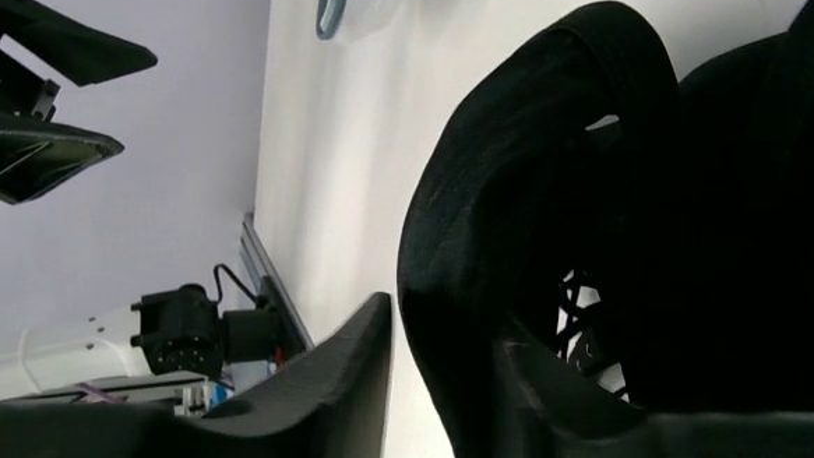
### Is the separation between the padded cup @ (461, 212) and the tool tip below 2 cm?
no

